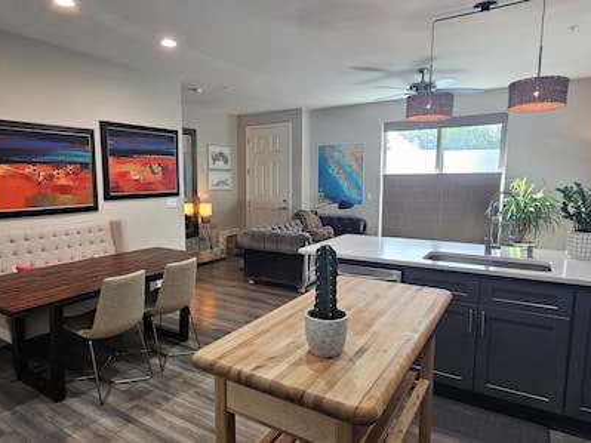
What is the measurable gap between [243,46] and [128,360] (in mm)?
3017

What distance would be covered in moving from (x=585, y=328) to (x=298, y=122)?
5678mm

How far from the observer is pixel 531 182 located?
563 cm

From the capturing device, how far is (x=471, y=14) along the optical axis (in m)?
3.02

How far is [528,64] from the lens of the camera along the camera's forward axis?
4.37m

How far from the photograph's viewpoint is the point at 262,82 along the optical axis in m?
4.96

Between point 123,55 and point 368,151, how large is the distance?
4272 mm

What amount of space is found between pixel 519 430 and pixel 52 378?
2.89 meters

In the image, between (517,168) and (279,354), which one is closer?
(279,354)

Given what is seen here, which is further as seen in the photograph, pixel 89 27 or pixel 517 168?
pixel 517 168

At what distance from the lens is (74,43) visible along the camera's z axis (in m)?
3.41

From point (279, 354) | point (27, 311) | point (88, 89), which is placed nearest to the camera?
point (279, 354)

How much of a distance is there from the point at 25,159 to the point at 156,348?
2096 millimetres

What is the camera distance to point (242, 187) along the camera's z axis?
24.9 ft

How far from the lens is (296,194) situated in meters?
7.15

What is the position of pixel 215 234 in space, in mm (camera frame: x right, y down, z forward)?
(-1532, 252, 6945)

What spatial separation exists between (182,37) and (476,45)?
9.16 ft

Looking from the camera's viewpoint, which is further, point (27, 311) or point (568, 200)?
point (568, 200)

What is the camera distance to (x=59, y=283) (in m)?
2.57

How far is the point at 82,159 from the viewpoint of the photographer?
372 centimetres

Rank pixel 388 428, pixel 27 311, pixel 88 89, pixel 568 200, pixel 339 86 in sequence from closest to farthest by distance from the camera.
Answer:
pixel 388 428
pixel 27 311
pixel 568 200
pixel 88 89
pixel 339 86

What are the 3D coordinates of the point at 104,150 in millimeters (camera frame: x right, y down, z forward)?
(-2093, -773, 3938)

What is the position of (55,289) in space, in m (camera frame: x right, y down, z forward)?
(-1.64, 0.46, 2.44)
